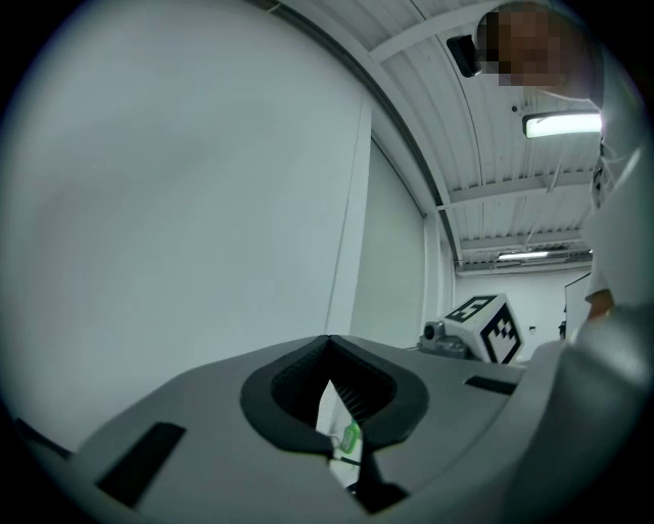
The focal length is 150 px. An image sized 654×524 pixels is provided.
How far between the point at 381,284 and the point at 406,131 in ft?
4.951

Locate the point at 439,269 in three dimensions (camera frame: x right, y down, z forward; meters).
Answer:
(1.391, 0.101, 1.669)

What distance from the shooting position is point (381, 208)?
1.017 m

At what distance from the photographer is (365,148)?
0.590 metres

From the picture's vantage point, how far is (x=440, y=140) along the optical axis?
1.195m

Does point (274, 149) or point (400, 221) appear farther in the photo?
point (400, 221)

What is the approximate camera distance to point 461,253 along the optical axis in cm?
306.0

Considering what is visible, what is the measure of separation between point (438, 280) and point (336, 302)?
5.880 feet

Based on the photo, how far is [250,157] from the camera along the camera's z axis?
0.277 metres

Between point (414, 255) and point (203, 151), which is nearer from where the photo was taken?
point (203, 151)

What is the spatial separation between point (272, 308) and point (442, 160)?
2.295 meters

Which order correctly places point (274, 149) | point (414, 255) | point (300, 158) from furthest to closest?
1. point (414, 255)
2. point (300, 158)
3. point (274, 149)

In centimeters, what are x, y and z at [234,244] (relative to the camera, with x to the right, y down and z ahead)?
(-16.9, -3.2, 25.4)

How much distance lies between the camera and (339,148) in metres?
0.477

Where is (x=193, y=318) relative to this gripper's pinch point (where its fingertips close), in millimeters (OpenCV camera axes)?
(-228, 41, 87)

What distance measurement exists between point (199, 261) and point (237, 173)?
18.5cm

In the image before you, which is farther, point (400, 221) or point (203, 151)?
point (400, 221)

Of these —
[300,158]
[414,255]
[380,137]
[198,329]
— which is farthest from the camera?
[414,255]

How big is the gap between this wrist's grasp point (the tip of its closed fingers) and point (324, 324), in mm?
283

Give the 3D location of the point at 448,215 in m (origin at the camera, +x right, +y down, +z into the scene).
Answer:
(1.893, -0.726, 2.016)

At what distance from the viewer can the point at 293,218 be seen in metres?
0.340

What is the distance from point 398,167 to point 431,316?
1.676m

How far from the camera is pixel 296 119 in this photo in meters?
0.361

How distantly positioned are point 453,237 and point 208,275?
11.798 ft

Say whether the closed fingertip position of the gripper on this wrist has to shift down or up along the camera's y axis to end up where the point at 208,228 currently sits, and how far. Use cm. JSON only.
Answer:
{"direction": "up", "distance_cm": 11.0}

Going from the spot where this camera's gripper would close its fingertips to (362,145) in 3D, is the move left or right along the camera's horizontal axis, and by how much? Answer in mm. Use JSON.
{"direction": "right", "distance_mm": 144}

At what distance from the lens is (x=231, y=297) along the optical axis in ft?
0.797
